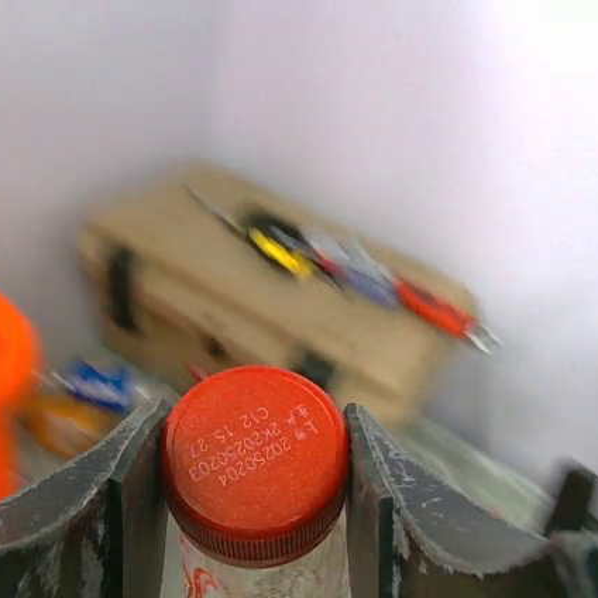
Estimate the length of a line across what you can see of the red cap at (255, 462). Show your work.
True span ~ 4.2 cm
Edges: (255, 365), (255, 567)
Span in pixels = 567 - 365 = 202 px
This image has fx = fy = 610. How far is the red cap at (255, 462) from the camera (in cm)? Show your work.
Depth = focal length * true span / span in pixels = 610 * 4.2 / 202 = 12.7 cm
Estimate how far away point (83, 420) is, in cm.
68.1
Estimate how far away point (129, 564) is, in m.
0.096
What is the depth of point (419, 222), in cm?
74.3
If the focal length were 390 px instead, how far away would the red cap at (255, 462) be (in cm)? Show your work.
Depth = focal length * true span / span in pixels = 390 * 4.2 / 202 = 8.1 cm
